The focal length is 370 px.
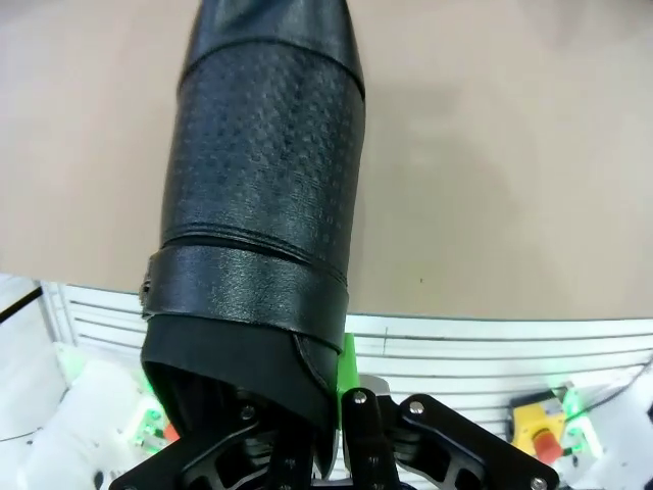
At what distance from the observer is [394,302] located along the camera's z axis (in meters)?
0.27

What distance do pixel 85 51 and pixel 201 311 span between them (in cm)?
26.8

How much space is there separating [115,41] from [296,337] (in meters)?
0.26

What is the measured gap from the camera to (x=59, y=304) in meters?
0.48

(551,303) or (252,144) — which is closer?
(252,144)

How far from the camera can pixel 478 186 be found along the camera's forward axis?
0.24 metres

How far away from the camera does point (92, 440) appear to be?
1.240 ft

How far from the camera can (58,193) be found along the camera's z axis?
0.26m

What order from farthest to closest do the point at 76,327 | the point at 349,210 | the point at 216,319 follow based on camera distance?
the point at 76,327
the point at 349,210
the point at 216,319

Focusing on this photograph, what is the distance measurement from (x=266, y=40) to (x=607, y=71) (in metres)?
0.26

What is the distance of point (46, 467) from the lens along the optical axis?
301 mm

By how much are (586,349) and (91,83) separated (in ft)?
2.14

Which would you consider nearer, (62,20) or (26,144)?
(62,20)

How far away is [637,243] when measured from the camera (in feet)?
0.78

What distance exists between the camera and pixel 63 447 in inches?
13.31

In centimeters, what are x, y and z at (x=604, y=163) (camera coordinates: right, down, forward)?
(21.2, -6.7, 22.1)

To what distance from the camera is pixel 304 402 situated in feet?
0.31

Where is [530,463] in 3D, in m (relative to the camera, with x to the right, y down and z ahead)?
(0.051, 0.053, 0.073)

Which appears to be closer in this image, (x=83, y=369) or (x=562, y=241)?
(x=562, y=241)

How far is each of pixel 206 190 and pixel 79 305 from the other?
51.6 centimetres

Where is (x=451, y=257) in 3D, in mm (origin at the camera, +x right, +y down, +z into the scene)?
(90, 4, 257)

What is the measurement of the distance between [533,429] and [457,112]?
1.423 feet

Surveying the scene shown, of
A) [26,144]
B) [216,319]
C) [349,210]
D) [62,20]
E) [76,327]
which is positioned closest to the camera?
[216,319]
